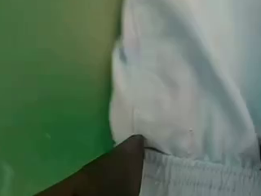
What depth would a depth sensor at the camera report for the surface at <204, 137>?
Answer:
About 0.11 meters
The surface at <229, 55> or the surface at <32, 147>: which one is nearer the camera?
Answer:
The surface at <229, 55>
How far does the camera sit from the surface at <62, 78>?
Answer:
About 0.13 meters
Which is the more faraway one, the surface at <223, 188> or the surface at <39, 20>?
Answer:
The surface at <39, 20>
